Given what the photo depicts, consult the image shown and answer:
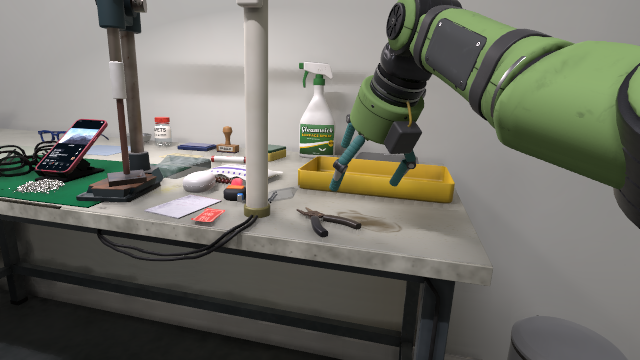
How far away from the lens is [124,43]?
64.9 centimetres

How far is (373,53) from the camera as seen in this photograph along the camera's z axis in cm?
104.4

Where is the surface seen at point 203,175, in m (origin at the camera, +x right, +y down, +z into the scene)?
(-0.222, -0.009, 0.681)

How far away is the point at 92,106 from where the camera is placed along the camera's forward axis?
4.322 ft

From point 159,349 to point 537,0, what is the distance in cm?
162.9

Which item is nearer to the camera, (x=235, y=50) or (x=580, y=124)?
(x=580, y=124)

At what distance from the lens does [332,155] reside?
1.044m

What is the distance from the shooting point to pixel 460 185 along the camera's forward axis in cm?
107.2

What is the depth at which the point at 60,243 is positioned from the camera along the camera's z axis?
4.965ft

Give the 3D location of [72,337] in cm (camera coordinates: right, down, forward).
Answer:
(-93.9, 59.8, 135.4)

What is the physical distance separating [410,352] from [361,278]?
0.875ft

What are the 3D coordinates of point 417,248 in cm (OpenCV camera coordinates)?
(12.7, 8.9, 46.5)

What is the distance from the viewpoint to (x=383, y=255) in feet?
1.490

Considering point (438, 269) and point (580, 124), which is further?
point (438, 269)

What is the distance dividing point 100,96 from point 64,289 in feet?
2.877

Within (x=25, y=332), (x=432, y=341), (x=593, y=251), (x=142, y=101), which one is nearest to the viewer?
(x=432, y=341)

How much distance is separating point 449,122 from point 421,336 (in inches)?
27.10

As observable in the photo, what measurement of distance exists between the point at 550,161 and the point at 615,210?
3.382 ft

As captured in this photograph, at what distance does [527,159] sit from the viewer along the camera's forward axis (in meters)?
1.012

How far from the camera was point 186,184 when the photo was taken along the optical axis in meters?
0.656

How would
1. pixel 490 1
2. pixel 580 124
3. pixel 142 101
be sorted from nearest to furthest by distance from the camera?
pixel 580 124
pixel 490 1
pixel 142 101

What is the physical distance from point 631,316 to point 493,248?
1.400 ft
